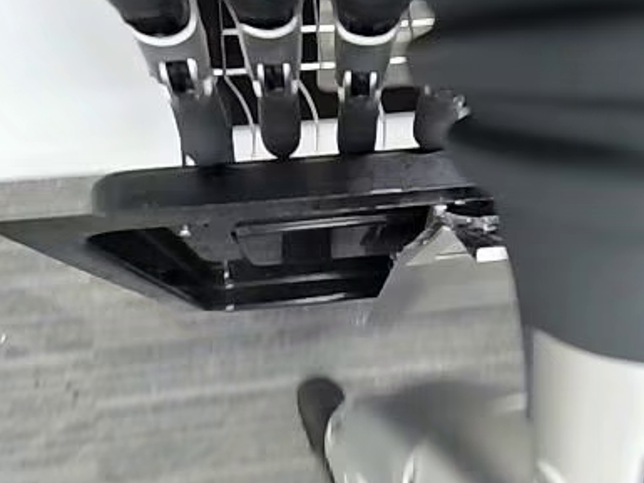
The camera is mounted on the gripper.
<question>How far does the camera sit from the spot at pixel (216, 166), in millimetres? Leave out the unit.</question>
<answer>164</answer>
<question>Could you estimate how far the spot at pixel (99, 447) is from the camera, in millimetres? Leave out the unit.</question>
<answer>685</answer>
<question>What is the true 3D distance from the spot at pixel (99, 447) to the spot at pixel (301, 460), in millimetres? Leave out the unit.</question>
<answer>260</answer>
